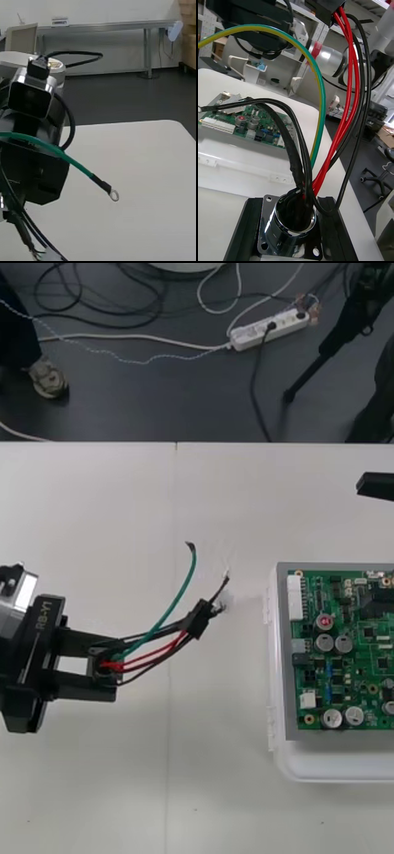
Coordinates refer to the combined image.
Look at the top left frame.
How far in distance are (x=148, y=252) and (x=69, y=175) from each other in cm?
33.6

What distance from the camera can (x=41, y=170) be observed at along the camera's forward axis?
369mm

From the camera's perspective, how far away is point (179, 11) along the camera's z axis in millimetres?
4898

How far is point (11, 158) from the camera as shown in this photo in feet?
1.178

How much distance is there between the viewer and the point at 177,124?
1168mm

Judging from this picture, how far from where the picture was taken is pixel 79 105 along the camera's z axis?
3936 mm

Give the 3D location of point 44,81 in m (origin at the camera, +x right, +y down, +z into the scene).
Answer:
(-0.052, -0.048, 0.343)

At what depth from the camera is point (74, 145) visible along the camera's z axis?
3.491 feet

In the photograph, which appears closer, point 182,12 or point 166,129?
point 166,129

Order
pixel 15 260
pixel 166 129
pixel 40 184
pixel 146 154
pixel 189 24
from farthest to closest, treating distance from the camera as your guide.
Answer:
pixel 189 24, pixel 166 129, pixel 146 154, pixel 15 260, pixel 40 184

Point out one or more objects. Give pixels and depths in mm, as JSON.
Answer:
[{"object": "bare table", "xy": [165, 227], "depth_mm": 657}]

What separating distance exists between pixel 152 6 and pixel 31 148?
492.2cm

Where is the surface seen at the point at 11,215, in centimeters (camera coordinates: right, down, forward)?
(-7.9, 7.7, 32.8)

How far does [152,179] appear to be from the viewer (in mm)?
831

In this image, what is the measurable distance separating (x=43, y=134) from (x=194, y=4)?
15.927 ft

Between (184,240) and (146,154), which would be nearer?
(184,240)

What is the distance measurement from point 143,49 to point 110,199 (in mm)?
4493

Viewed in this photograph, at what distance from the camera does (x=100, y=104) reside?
3966 millimetres
